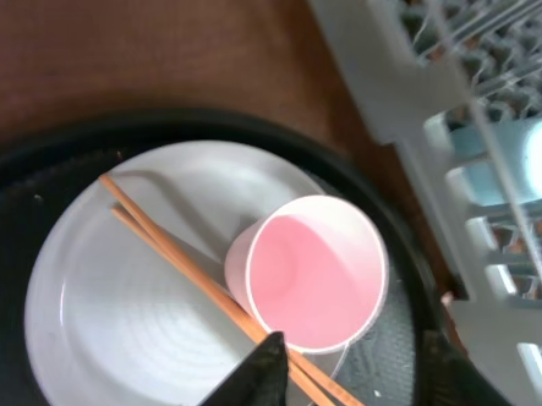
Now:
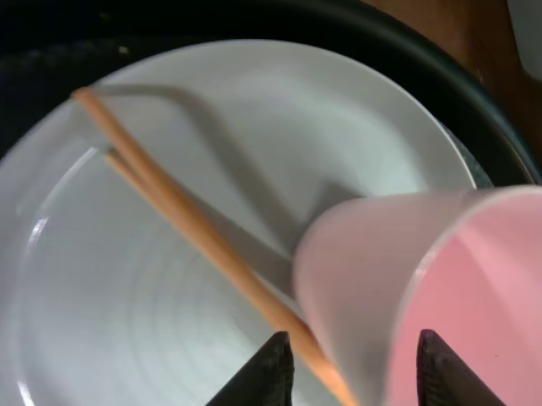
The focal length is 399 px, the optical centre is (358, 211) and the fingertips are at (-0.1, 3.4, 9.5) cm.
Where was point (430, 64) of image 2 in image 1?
[297, 144]
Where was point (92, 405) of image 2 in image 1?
[103, 357]
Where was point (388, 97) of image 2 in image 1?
[274, 164]
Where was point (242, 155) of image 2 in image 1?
[190, 205]
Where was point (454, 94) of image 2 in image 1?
[318, 159]
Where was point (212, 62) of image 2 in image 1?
[169, 156]
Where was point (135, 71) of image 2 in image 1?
[129, 164]
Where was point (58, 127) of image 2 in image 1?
[91, 195]
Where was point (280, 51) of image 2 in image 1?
[207, 146]
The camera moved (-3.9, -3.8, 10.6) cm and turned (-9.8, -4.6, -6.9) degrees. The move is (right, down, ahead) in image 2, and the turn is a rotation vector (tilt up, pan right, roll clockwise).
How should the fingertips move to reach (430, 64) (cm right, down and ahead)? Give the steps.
Same point in image 1: (297, 144)
Lens distortion: small
With the camera's turn undone = (297, 144) rotated by (9.8, 4.6, 6.9) degrees = (340, 67)
Disparity in x = 340 - 430 = -90 px
Pixels from centre = 340 - 358 = -18 px
Depth = (focal length × move right - pixels from centre × move ahead) / disparity = (399 × (-3.9) - (-18) × 10.6) / (-90) = (-1556.1 - (-190.8)) / (-90) = -1365.3 / (-90) = 15.2 cm
Right of the camera = (x - centre x) × depth / focal length = (430 - 358) × 15.2 / 399 = 2.7 cm
Down from the camera = (y - centre y) × depth / focal length = (64 - 211) × 15.2 / 399 = -5.6 cm
From the fingertips = (right, down, depth) - fingertips = (2.7, -5.6, 15.2) - (-0.1, 3.4, 9.5) = (2.8, -9.0, 5.7) cm
Between the fingers? no
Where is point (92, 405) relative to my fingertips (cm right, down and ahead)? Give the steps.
Same point in image 1: (103, 357)
Lens distortion: small
With the camera's turn undone = (103, 357) rotated by (9.8, 4.6, 6.9) degrees = (144, 252)
Disparity in y = 252 - 405 = -153 px
Pixels from centre = 252 - 211 = 41 px
Depth = (focal length × move down - pixels from centre × move ahead) / disparity = (399 × (-3.8) - 41 × 10.6) / (-153) = (-1516.2 - 434.6) / (-153) = -1950.8 / (-153) = 12.8 cm
Right of the camera ≈ -8.7 cm
Down from the camera ≈ 6.3 cm
From the fingertips = (right, down, depth) - fingertips = (-8.7, 6.3, 12.8) - (-0.1, 3.4, 9.5) = (-8.6, 2.9, 3.3) cm
Between the fingers? no
